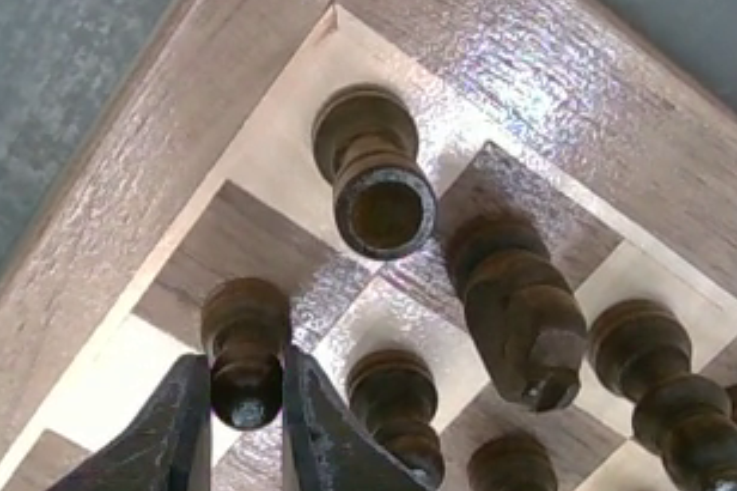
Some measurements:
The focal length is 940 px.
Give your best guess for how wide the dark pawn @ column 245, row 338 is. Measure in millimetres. About 12mm.
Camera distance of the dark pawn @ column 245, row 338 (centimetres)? About 14.8cm.
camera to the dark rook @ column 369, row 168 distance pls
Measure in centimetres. About 12.0cm.
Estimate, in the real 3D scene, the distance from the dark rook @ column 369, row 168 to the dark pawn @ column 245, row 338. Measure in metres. About 0.041m.
